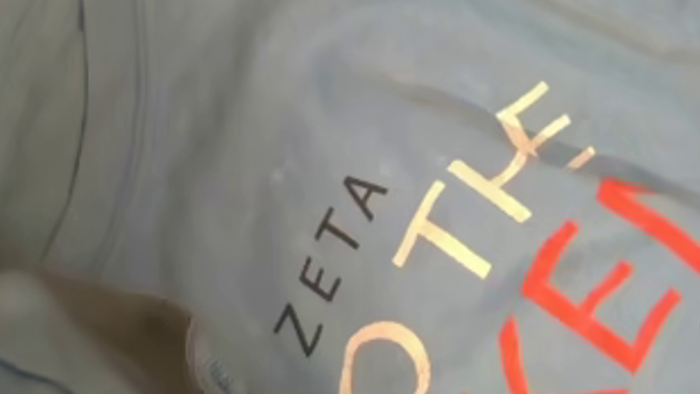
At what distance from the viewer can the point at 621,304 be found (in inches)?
10.50

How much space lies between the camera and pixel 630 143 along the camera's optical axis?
0.268 m

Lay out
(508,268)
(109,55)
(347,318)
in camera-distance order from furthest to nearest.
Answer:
(508,268)
(347,318)
(109,55)

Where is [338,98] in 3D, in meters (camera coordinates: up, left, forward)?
(0.030, 0.004, 0.229)

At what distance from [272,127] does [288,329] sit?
61 mm

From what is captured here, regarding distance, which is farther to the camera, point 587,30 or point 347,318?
point 587,30

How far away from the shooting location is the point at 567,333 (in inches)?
10.26

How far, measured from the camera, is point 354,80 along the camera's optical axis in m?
0.232

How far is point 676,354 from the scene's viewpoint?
0.276m

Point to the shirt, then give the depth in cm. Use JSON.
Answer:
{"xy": [415, 46], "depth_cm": 24.0}

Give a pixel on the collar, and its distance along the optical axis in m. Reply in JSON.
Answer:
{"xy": [103, 46], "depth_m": 0.205}

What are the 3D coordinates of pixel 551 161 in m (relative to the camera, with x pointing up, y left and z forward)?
(0.012, -0.065, 0.255)

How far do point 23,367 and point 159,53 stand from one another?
0.097 metres

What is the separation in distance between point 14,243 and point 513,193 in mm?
157

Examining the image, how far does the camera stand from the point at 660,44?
0.886 ft

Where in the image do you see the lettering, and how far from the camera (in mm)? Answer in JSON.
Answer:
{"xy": [470, 257], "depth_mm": 247}

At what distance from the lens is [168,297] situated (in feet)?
0.698

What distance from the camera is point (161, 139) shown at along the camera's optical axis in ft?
0.689

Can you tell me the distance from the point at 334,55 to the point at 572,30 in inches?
3.33

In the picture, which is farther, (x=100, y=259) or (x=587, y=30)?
(x=587, y=30)
